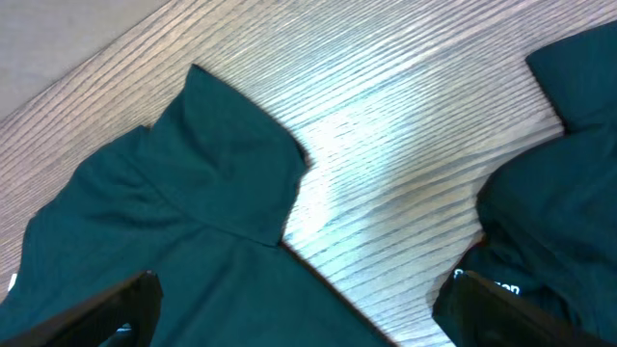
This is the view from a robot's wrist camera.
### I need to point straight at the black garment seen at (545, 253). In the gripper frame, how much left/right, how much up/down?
The alignment correction needed for the black garment seen at (545, 253) in the gripper frame is 17.8 cm right and 8.0 cm down.

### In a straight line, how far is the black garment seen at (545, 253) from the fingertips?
From the fingertips, the distance to the black garment seen at (545, 253) comes to 22.6 cm.

